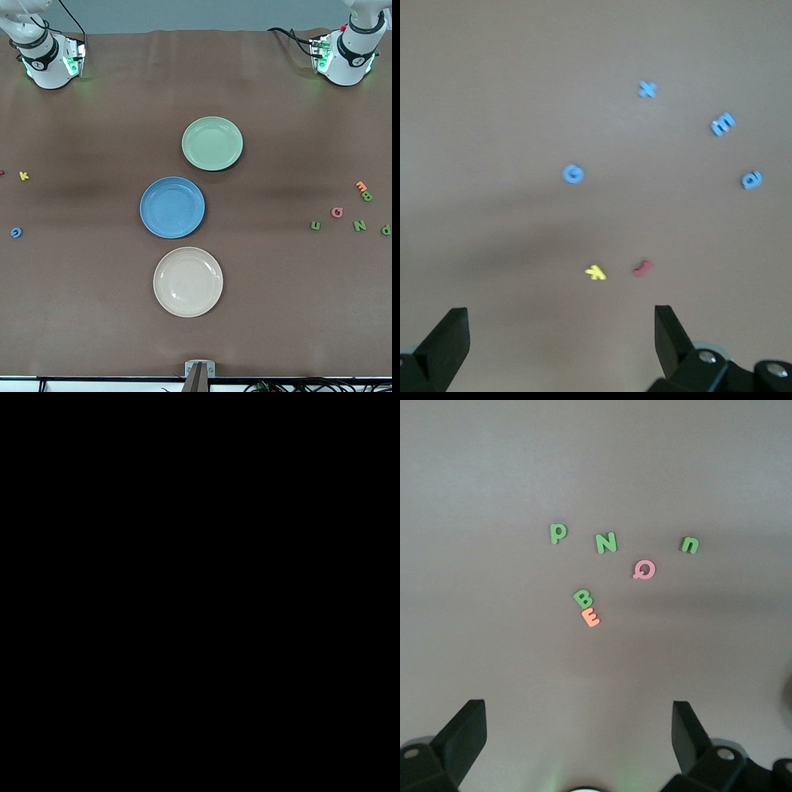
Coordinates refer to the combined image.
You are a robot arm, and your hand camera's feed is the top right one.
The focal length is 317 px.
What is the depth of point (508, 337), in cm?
62.4
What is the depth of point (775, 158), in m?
0.553
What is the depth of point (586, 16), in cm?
52.4
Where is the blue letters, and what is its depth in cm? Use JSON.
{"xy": [573, 174], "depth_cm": 56.6}
